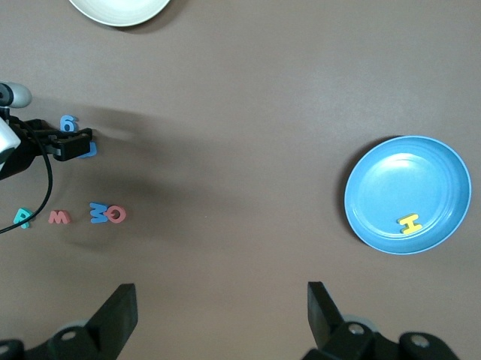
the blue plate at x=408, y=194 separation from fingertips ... 16.9 in
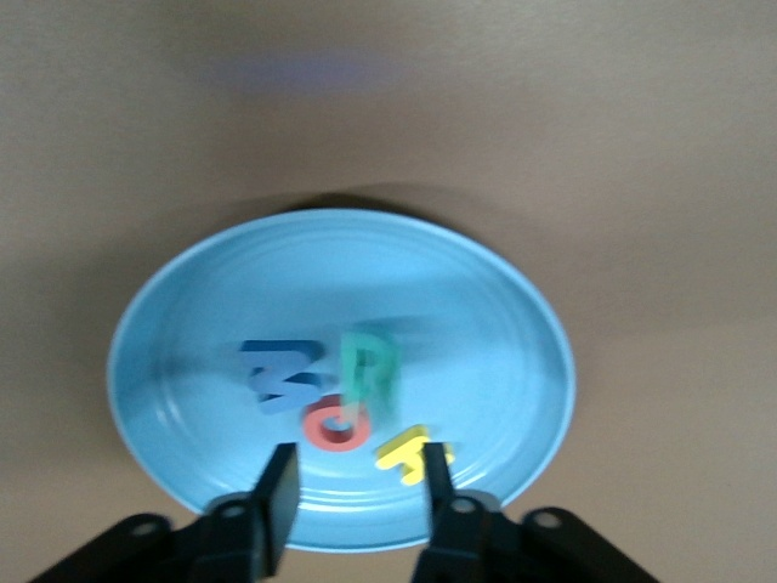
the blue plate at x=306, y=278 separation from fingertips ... 2.9 in
